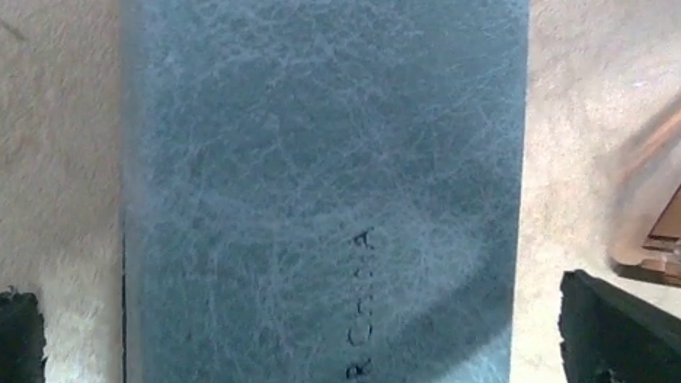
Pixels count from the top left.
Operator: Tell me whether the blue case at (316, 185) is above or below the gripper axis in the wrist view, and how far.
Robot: 2.8 cm up
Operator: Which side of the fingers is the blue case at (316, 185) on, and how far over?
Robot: 0.3 cm to the right
